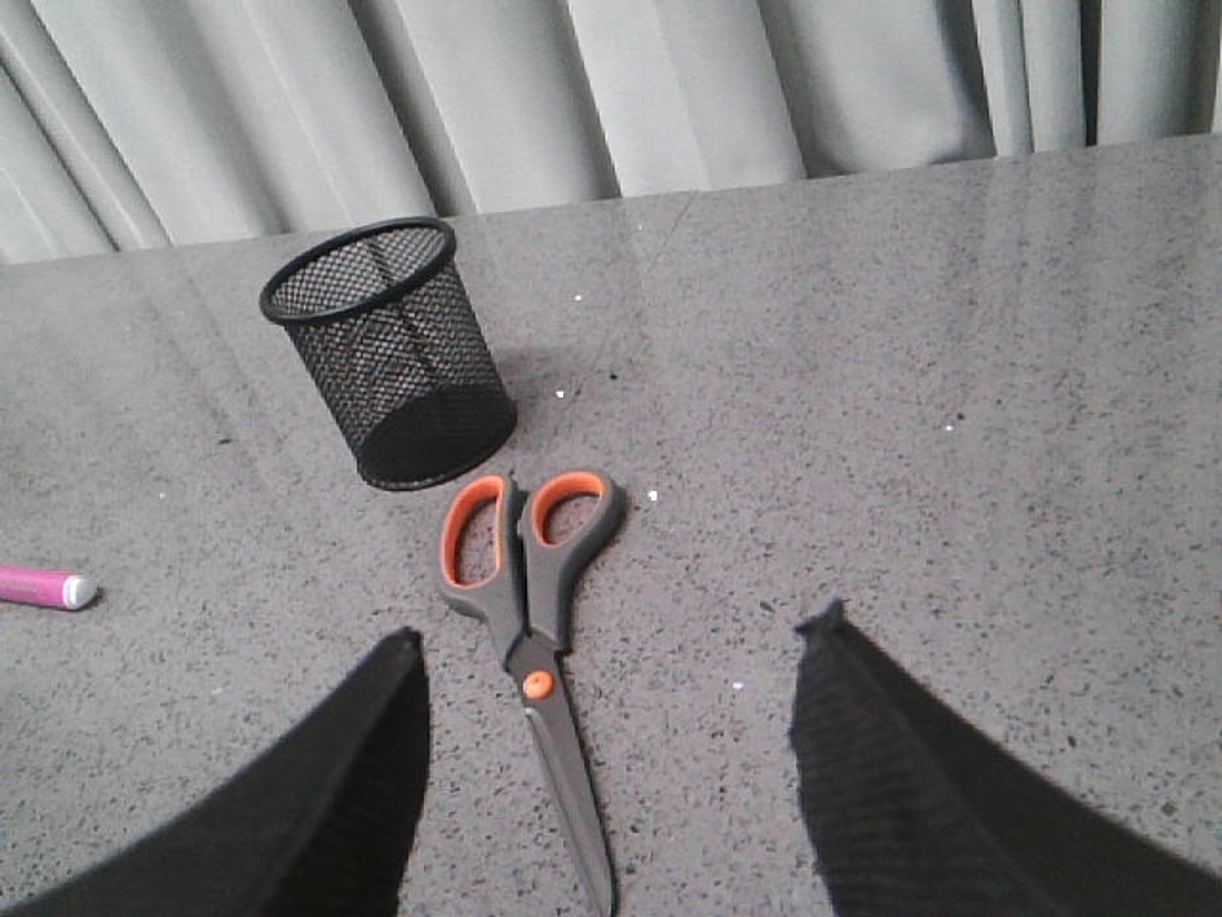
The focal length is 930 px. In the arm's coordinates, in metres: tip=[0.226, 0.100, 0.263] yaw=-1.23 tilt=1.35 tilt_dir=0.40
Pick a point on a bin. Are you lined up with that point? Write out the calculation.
Bin: at (392, 352)
Where the gripper would land, going straight down: below the picture
Offset right in the picture ≈ -0.117 m
Offset up in the picture ≈ 0.277 m
Picture right, in the arm's axes = (cos(yaw), sin(yaw)) = (cos(-1.23), sin(-1.23)) = (0.334, -0.942)
Picture up, in the arm's axes = (-sin(yaw), cos(yaw)) = (0.942, 0.334)
Move = offset right × picture right + offset up × picture up = -0.117 × (0.334, -0.942) + 0.277 × (0.942, 0.334) = (0.222, 0.203) m
Goal = tip + move = (0.226, 0.100) + (0.222, 0.203) = (0.448, 0.303) m
Distance to move = √(0.222² + 0.203²) = 0.301 m
Lined up (within 0.02 m)? 0.301 ≥ 0.02, so no
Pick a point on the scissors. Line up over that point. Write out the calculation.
Scissors: at (537, 640)
Where the gripper would land, going straight down: below the picture
Offset right in the picture ≈ -0.069 m
Offset up in the picture ≈ 0.155 m
Picture right, in the arm's axes = (cos(yaw), sin(yaw)) = (cos(-1.23), sin(-1.23)) = (0.334, -0.942)
Picture up, in the arm's axes = (-sin(yaw), cos(yaw)) = (0.942, 0.334)
Move = offset right × picture right + offset up × picture up = -0.069 × (0.334, -0.942) + 0.155 × (0.942, 0.334) = (0.123, 0.117) m
Goal = tip + move = (0.226, 0.100) + (0.123, 0.117) = (0.349, 0.217) m
Distance to move = √(0.123² + 0.117²) = 0.170 m
Already lined up (within 0.02 m)? 0.170 ≥ 0.02, so no
